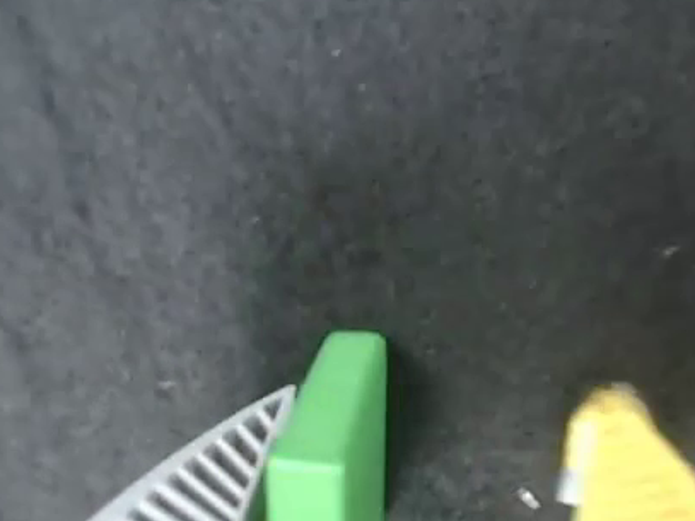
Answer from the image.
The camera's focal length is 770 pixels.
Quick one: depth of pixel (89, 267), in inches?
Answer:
4.1 in from the camera.
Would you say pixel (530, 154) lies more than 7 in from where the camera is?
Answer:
No
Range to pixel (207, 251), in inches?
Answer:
Roughly 4.0 in.
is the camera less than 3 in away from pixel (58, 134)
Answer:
No
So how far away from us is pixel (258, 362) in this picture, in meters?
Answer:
I'd say 0.106 m.
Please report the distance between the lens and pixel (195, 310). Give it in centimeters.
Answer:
The camera is 10.4 cm from pixel (195, 310).
